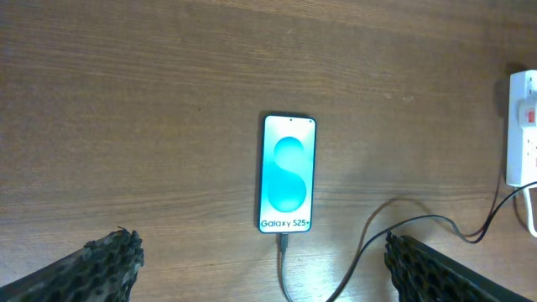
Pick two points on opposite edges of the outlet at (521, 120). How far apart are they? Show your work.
Actual size ≈ 20.1 cm
Edges: (521, 72), (521, 185)
Size in the image = 185 − 72 = 113 px
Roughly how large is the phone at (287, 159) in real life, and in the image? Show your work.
Actual size ≈ 15.7 cm
Edges: (284, 232), (290, 116)
Size in the image = √((290 − 284)² + (232 − 116)²) = 116 px
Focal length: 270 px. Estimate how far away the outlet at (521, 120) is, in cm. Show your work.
Distance from the camera = focal length × actual size / size in the image = 270 × 20.1 / 113 = 48.0 cm
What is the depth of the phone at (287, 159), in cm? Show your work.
Distance from the camera = focal length × actual size / size in the image = 270 × 15.7 / 116 = 36.5 cm
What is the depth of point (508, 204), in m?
0.498
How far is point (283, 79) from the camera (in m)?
0.377
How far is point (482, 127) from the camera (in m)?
0.479
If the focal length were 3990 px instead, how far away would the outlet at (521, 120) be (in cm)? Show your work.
Distance from the camera = focal length × actual size / size in the image = 3990 × 20.1 / 113 = 709.7 cm
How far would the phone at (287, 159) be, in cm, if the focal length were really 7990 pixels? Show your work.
Distance from the camera = focal length × actual size / size in the image = 7990 × 15.7 / 116 = 1081.4 cm
